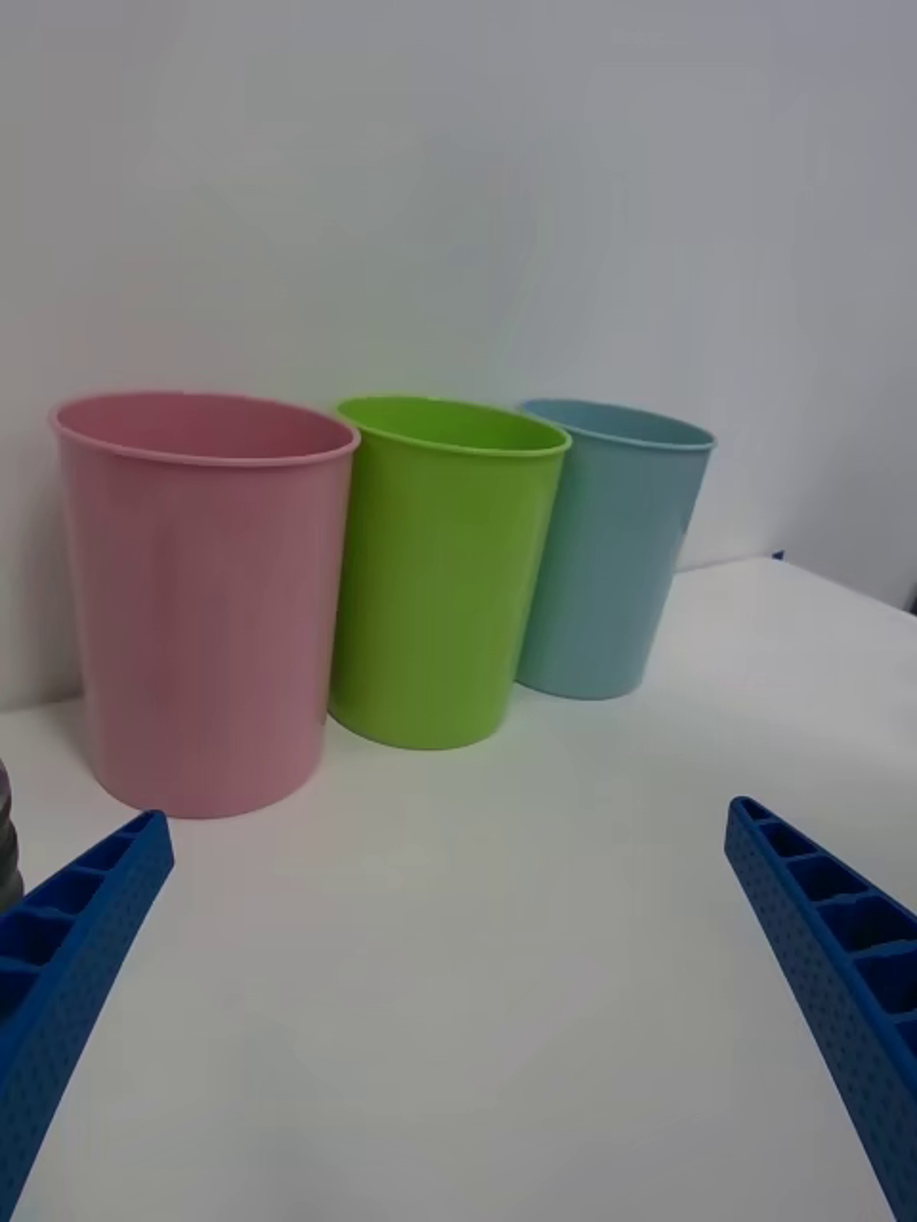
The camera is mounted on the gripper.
* **the pink bin at (201, 592) depth:** 38.1 centimetres
* **the pink bin at (201, 592) span across:** 14.4 centimetres
* **the pink bin at (201, 592) length:** 26.6 centimetres
